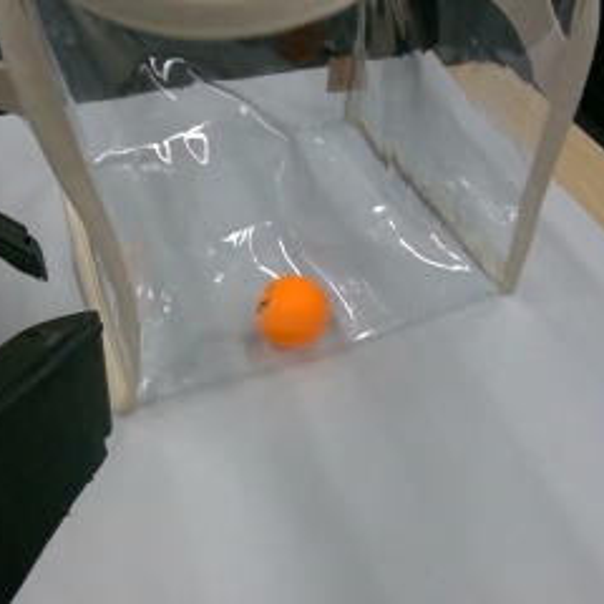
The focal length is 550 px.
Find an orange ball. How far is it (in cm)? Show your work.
Position in the image: (293, 303)
Edge pixels: (257, 310), (328, 310)
Apparent span = 328 - 257 = 71 px
True span ≈ 3.7 cm
Distance = focal length × true span / apparent span = 550 × 3.7 / 71 = 28.7 cm
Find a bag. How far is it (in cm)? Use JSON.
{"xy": [315, 139], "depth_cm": 42.7}
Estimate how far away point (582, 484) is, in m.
0.272
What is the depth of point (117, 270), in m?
0.198
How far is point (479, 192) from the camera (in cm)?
40.4
